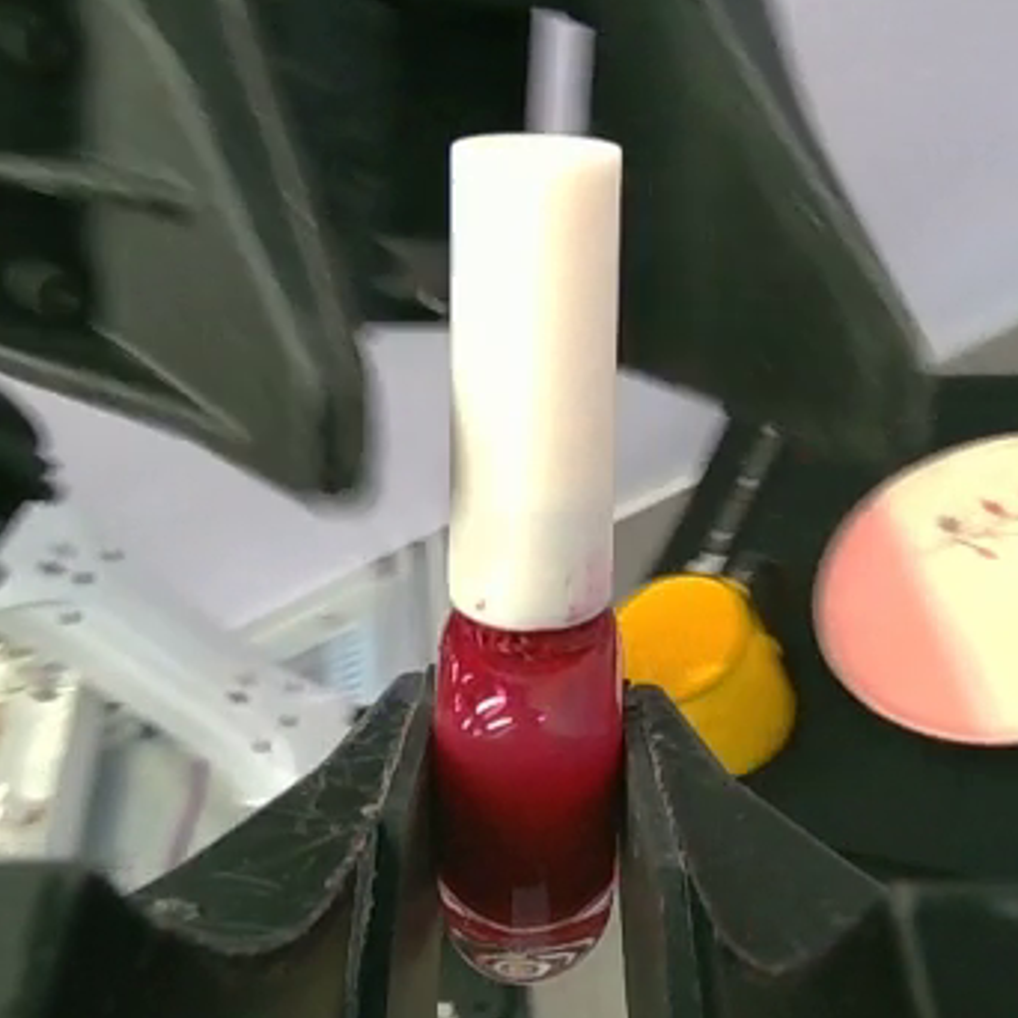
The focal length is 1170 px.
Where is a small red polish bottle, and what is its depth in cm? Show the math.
Pixel: (528, 724)
Opposite edges: (526, 135), (526, 980)
Apparent size = 980 - 135 = 845 px
Actual size ≈ 8.7 cm
Distance = focal length · actual size / apparent size = 1170 · 8.7 / 845 = 12.0 cm
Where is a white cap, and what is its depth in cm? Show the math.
Pixel: (534, 194)
Opposite edges: (532, 629), (536, 135)
Apparent size = √((536 - 532)² + (629 - 135)²) = 494 px
Actual size ≈ 4.6 cm
Distance = focal length · actual size / apparent size = 1170 · 4.6 / 494 = 10.9 cm
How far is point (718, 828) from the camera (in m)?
0.092
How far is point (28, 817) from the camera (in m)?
0.858
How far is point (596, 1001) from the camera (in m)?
0.608
